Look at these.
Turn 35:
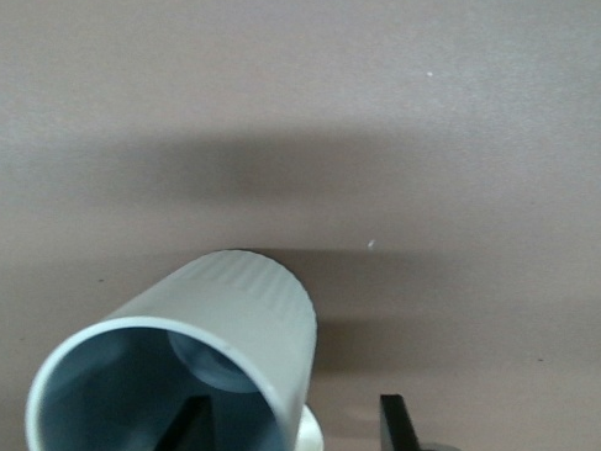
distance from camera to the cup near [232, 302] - 166 millimetres
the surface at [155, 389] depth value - 207 millimetres
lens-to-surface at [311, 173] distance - 216 millimetres
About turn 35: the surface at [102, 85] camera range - 222 millimetres
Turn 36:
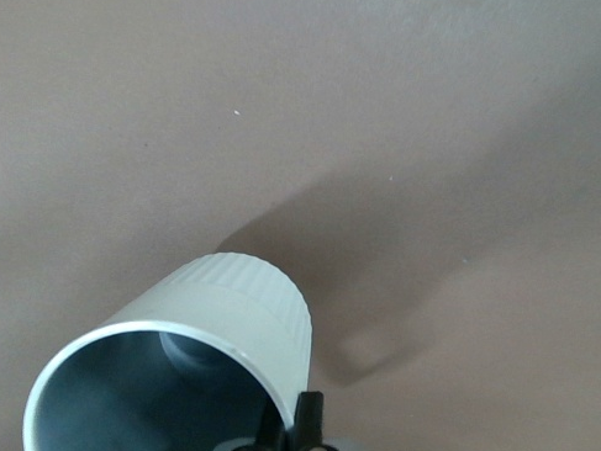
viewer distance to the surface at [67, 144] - 244 millimetres
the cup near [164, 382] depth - 207 millimetres
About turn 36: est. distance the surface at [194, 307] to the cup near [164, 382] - 83 millimetres
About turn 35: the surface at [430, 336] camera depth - 223 millimetres
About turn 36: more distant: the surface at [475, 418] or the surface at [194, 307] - The surface at [475, 418]
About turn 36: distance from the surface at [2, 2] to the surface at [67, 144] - 69 millimetres
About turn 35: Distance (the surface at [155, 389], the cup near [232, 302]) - 73 millimetres
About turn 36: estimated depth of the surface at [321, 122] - 230 millimetres
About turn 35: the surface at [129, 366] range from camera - 197 millimetres
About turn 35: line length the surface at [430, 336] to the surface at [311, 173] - 96 millimetres
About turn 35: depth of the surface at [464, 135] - 203 millimetres
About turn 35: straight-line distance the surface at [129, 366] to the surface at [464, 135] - 171 millimetres
